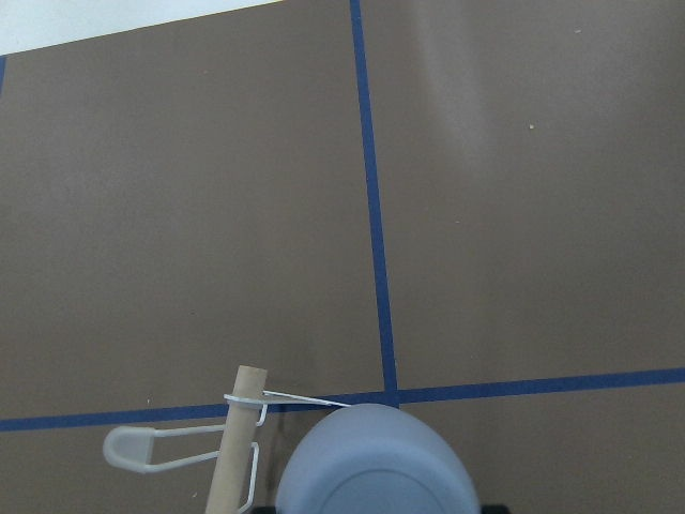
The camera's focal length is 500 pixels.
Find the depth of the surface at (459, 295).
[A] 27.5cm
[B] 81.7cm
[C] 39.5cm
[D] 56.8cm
C
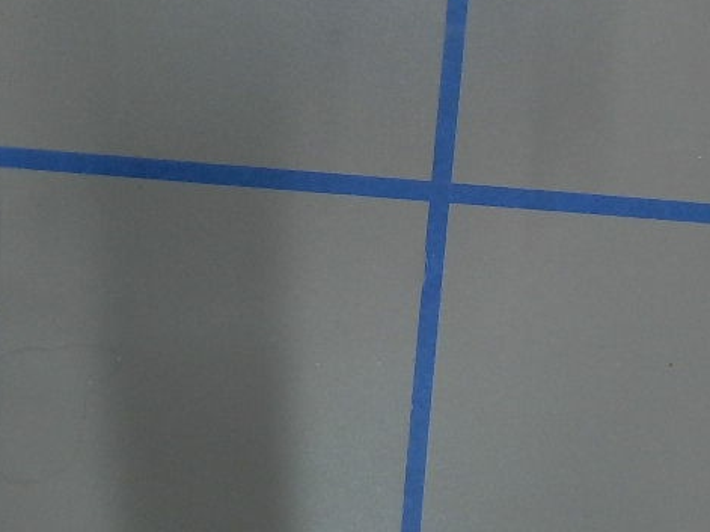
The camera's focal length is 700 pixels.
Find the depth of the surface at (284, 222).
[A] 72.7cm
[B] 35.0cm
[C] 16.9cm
B
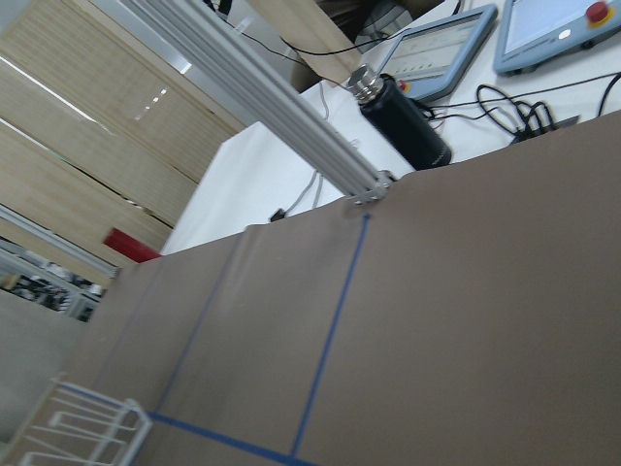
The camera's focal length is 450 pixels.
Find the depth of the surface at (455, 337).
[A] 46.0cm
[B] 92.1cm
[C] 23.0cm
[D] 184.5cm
A
